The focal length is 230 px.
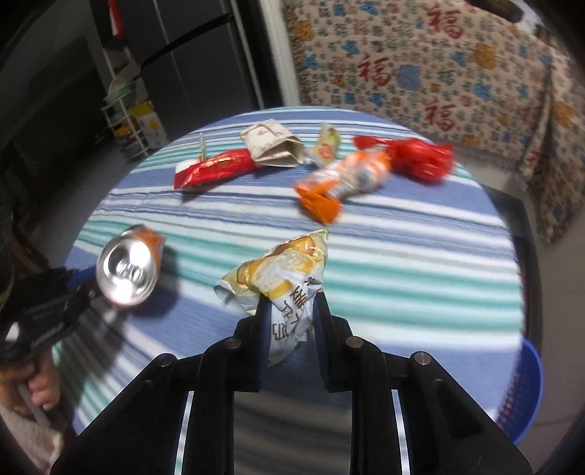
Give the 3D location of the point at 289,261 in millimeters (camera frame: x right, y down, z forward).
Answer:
(-1, 10, 115)

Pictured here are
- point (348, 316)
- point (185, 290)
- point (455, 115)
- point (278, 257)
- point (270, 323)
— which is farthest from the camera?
point (455, 115)

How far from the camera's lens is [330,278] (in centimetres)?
17.7

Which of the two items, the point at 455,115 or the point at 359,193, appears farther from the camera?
the point at 455,115

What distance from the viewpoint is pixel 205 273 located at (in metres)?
0.199

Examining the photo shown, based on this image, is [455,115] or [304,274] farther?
[455,115]

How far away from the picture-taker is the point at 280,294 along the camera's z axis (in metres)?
0.103

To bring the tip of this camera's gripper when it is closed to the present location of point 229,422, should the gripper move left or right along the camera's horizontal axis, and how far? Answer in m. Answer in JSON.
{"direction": "left", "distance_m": 0.017}

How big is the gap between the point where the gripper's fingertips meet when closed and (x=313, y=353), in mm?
47

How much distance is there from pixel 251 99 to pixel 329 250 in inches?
35.90

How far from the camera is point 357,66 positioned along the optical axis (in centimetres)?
57.6

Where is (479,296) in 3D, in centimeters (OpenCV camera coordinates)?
(16.4, 4.7, 13.8)

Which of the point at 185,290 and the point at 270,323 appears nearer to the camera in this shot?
the point at 270,323

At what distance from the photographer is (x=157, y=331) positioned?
16.6cm

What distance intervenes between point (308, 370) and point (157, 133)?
6.127ft

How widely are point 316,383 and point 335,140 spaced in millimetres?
265

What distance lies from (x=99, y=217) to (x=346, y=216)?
1.409 ft

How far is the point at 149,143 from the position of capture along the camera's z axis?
4.976 feet

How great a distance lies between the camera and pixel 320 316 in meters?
0.094

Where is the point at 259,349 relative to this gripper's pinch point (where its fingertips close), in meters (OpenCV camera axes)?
(-0.012, 0.002, -0.055)

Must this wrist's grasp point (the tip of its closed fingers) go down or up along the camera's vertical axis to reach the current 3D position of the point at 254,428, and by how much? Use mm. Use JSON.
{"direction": "down", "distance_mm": 91}

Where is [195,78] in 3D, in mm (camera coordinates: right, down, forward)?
(-465, -806, 818)

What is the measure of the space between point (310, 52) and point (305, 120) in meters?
0.518

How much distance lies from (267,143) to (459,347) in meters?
0.281

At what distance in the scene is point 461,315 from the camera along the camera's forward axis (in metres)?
0.133

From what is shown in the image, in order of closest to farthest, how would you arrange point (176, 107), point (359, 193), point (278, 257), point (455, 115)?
point (278, 257)
point (359, 193)
point (455, 115)
point (176, 107)

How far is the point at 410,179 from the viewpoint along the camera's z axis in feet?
0.773
